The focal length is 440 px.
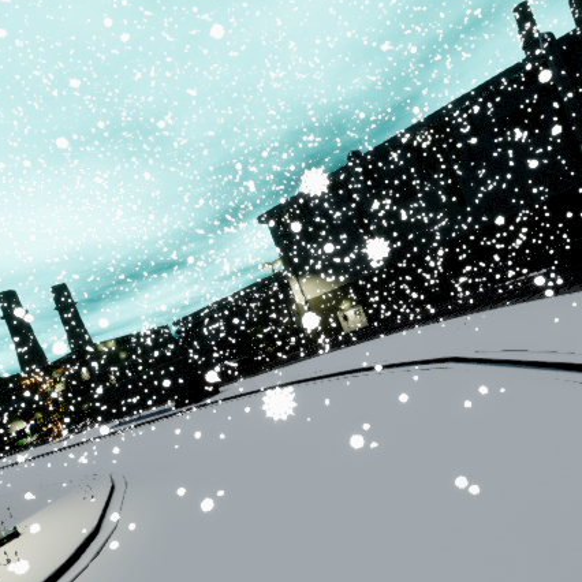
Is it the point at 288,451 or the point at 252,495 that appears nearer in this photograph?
the point at 252,495

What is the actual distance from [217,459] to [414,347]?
9.97m

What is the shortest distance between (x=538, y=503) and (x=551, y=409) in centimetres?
316

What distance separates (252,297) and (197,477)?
52.0 meters

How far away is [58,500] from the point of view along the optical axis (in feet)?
48.9

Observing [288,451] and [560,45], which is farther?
[560,45]

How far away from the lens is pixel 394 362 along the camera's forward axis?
668 inches

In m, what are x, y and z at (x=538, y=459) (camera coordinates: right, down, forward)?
(3.59, 2.46, 6.03)

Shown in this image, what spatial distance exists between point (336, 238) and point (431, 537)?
139 feet

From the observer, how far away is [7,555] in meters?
9.69

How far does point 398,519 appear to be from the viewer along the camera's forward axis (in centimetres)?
580

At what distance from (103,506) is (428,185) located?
3521 cm

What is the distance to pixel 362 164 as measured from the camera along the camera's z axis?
43557mm

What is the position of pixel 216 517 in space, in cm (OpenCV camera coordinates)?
(-152, 464, 850)

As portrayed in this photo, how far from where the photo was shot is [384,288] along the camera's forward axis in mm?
43917

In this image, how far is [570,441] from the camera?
6213 millimetres

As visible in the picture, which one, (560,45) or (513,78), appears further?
(513,78)

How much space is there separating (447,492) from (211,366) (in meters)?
28.6

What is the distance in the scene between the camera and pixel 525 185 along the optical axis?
37045 mm

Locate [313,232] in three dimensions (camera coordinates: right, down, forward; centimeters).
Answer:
(248, -596, 4805)

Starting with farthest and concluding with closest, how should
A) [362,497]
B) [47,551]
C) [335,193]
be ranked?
[335,193] → [47,551] → [362,497]

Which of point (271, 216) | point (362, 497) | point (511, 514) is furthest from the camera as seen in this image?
point (271, 216)

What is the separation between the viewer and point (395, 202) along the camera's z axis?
43010mm
